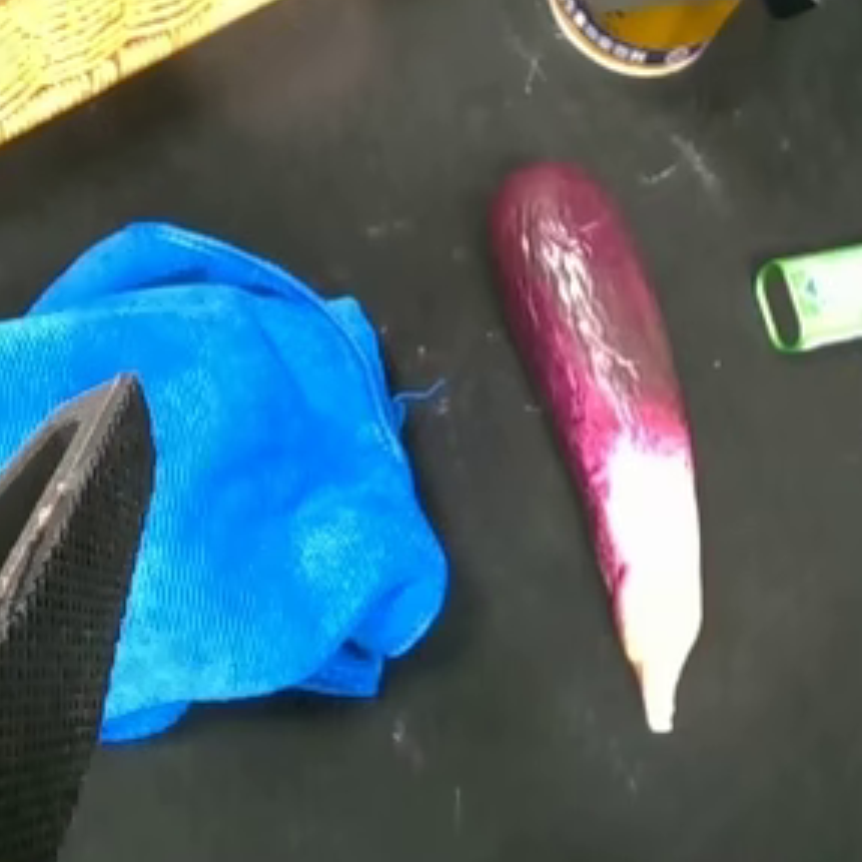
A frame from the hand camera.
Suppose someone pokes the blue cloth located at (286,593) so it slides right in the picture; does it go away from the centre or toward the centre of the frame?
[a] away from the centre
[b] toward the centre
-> b
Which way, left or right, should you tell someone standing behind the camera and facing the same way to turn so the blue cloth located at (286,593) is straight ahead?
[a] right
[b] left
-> b
